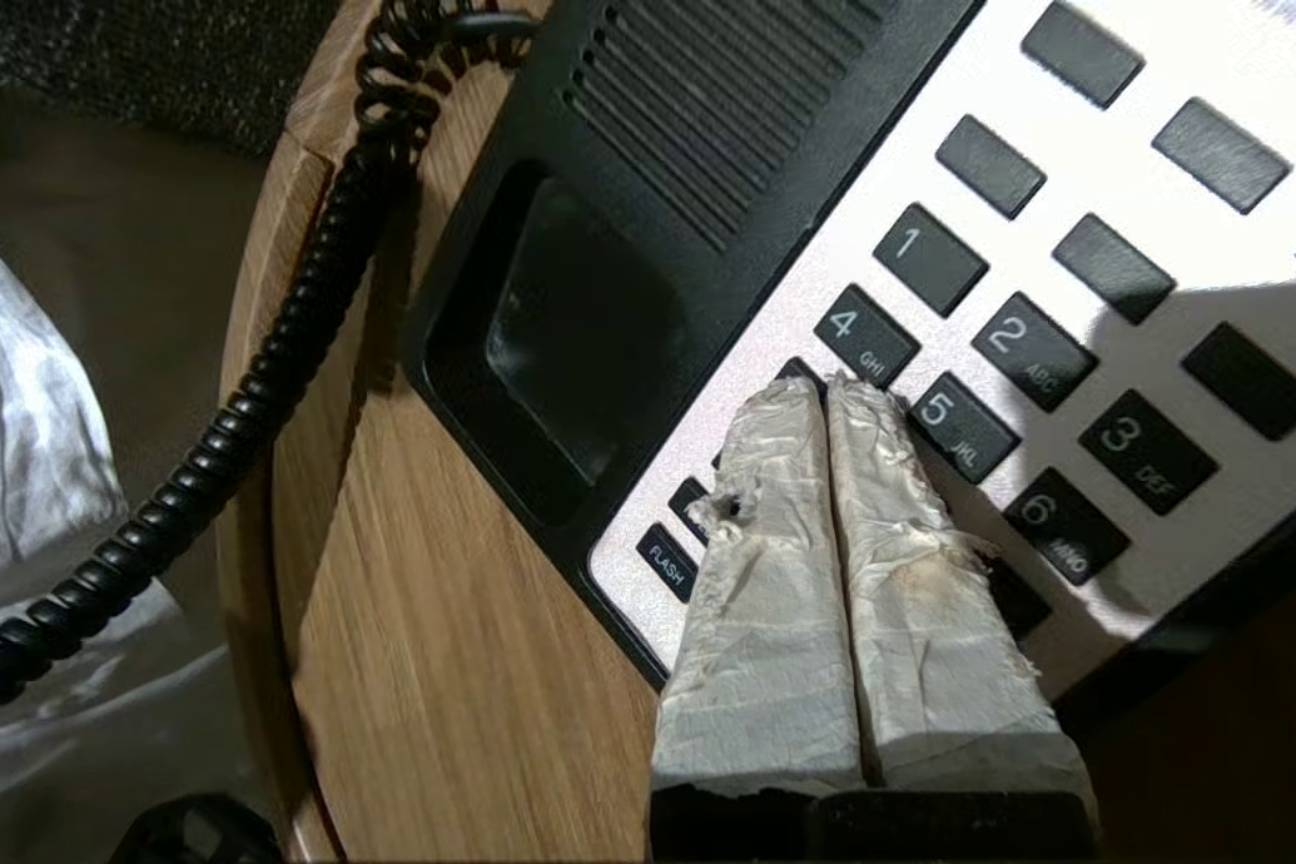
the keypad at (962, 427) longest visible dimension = 0.6 in
